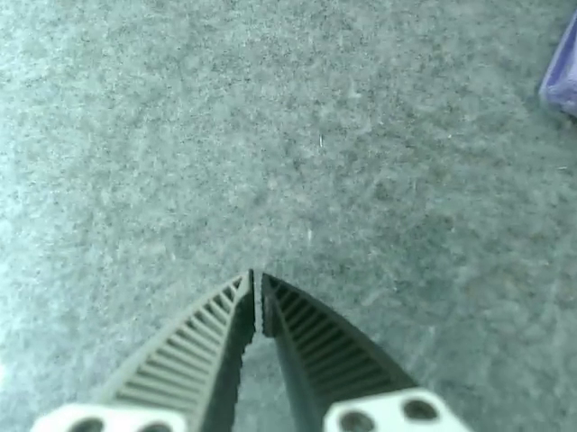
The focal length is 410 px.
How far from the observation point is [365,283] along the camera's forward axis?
0.516 feet

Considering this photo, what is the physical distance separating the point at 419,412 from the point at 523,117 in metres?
0.154

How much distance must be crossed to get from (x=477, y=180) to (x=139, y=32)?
170 millimetres

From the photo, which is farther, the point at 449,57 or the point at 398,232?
the point at 449,57

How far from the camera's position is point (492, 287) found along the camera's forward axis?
156 mm

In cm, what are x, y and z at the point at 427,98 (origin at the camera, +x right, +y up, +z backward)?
(6.3, 5.3, -18.4)

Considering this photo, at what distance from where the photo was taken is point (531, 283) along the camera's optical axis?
6.16 inches

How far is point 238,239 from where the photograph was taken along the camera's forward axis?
0.536 ft

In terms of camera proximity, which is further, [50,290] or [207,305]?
[50,290]

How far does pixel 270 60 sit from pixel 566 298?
0.159 meters

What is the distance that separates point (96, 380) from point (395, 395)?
0.115 metres

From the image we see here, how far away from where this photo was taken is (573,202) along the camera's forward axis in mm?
167

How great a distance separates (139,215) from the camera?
167 millimetres

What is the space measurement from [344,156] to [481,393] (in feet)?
0.340

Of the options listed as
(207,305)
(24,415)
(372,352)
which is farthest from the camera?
(24,415)

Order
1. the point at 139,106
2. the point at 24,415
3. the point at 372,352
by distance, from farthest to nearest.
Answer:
the point at 139,106
the point at 24,415
the point at 372,352

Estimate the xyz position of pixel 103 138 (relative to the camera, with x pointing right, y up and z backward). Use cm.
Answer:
(-8.0, 3.4, -17.9)

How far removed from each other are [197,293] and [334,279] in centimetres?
5.3

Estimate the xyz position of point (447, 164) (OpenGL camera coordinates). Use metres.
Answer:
(0.068, 0.022, -0.173)

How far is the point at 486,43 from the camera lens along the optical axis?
194 millimetres

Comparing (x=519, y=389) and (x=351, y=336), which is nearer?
(x=351, y=336)

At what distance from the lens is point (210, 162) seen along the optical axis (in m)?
0.174

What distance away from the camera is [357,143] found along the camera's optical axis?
17.7cm
